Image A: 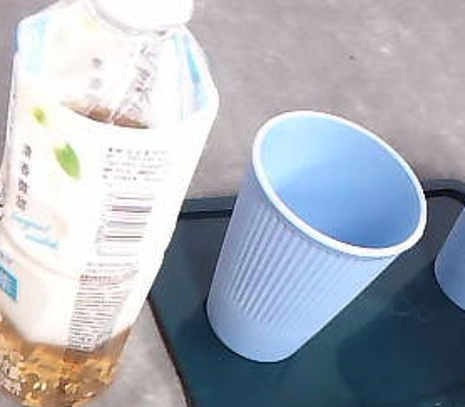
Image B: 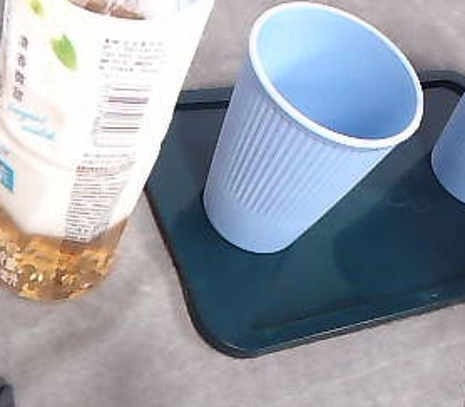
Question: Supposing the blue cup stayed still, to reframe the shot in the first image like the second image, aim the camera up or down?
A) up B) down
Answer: B

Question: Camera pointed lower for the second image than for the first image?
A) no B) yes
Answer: B

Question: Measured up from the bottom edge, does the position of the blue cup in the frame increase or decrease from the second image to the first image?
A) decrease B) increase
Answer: A

